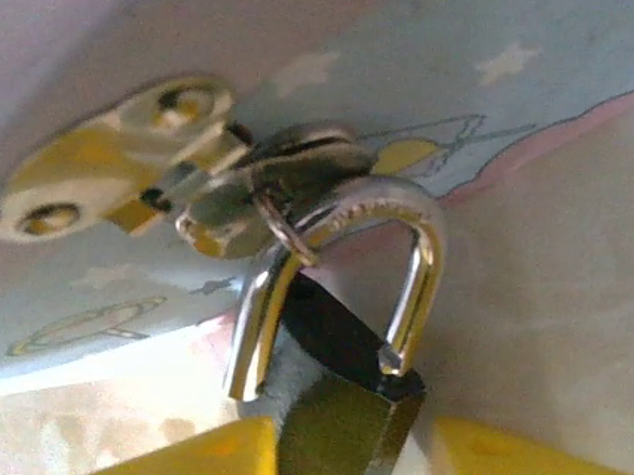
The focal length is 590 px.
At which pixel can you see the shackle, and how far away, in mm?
(429, 245), 72 mm

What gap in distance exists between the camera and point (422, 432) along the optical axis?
96 mm

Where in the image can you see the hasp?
(122,168)

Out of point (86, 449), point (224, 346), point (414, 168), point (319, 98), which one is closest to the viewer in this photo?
point (319, 98)

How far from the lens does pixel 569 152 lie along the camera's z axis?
0.09m

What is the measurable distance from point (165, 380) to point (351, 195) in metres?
0.08

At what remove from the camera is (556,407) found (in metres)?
0.09

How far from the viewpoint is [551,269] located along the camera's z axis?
0.09 m

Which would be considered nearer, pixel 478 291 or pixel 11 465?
pixel 478 291

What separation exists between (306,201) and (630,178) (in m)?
0.05

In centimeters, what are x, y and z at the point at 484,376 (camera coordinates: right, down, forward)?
(2.7, 2.2, 9.1)

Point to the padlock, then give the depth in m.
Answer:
(345, 435), 0.084 m

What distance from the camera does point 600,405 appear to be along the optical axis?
0.08 meters

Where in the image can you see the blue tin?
(590, 27)

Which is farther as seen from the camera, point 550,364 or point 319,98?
point 550,364

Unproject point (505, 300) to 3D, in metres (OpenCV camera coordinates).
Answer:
(0.030, 0.010, 0.090)

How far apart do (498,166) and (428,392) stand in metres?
0.04

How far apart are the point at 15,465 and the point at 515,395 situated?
0.13m

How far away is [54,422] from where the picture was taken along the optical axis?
0.486 ft

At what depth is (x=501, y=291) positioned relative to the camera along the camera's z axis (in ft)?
0.30

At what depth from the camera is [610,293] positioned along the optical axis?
8.2 centimetres
